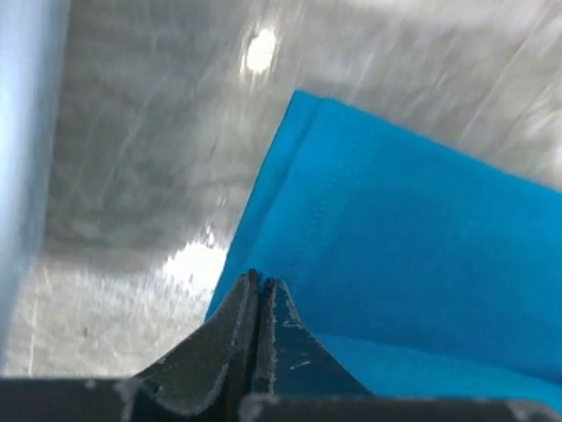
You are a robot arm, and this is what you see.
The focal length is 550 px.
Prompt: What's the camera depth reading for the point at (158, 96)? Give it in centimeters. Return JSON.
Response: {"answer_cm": 17.4}

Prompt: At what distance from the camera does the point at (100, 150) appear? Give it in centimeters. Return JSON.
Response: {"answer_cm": 17.9}

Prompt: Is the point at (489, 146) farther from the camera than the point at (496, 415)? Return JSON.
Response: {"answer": true}

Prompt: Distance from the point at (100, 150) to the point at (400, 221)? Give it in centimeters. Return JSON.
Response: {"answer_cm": 10.1}

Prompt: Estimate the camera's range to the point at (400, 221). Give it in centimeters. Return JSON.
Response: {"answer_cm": 17.9}

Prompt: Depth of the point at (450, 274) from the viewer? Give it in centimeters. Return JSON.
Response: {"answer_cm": 18.2}

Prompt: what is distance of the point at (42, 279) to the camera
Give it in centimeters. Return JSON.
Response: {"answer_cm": 19.1}

